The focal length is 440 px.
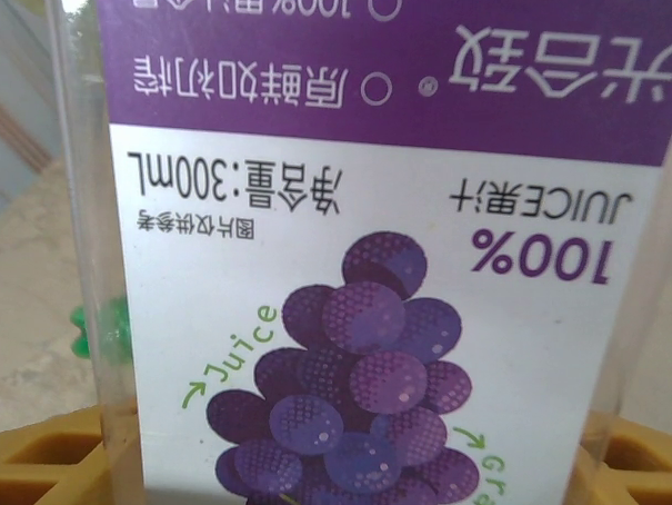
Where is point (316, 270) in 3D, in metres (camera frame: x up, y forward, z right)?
(-0.002, 0.054, -0.002)

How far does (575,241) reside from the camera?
0.052 metres

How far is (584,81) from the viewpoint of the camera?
0.047 meters

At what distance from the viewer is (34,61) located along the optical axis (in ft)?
2.048

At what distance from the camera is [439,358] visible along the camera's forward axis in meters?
0.056

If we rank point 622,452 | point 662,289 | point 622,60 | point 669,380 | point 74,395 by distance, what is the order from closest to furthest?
1. point 622,60
2. point 622,452
3. point 669,380
4. point 662,289
5. point 74,395

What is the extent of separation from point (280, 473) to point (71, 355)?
435mm

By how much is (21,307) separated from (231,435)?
0.517 metres

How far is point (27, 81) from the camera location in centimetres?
62.2

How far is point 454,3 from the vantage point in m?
0.046

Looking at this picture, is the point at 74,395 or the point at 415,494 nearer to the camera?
the point at 415,494

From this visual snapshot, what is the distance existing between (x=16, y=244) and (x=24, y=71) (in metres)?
0.271

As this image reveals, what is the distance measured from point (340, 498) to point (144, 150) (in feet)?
0.177

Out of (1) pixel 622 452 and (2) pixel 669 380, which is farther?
(2) pixel 669 380

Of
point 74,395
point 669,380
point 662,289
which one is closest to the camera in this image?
point 669,380

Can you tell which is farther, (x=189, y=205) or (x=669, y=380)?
(x=669, y=380)

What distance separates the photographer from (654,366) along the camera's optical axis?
1.023 ft

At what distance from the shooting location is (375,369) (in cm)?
5.7

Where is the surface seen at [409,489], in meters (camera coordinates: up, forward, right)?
(-0.033, 0.061, 0.010)

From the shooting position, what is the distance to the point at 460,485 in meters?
0.060

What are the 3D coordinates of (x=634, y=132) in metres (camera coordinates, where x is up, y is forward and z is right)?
(0.013, 0.048, 0.033)

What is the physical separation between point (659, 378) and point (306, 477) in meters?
0.342

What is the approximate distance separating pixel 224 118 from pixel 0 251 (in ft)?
2.016
